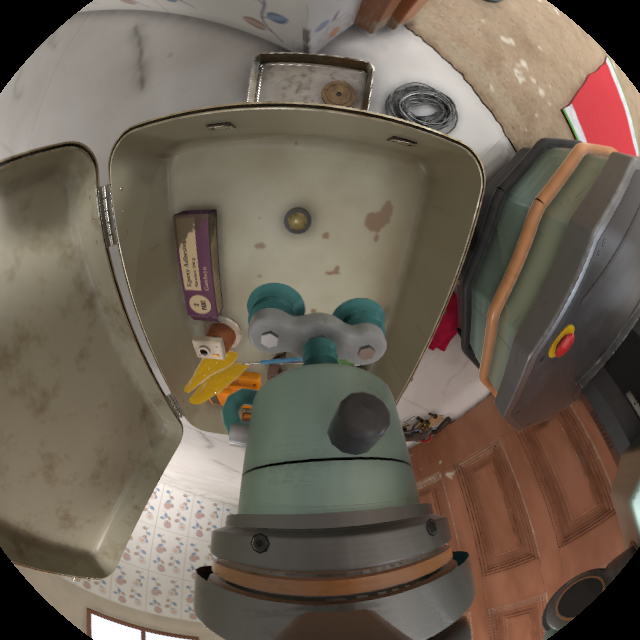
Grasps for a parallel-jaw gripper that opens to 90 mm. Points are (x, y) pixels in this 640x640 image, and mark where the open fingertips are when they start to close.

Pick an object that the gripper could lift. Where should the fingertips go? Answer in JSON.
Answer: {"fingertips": [[278, 214], [317, 224]]}

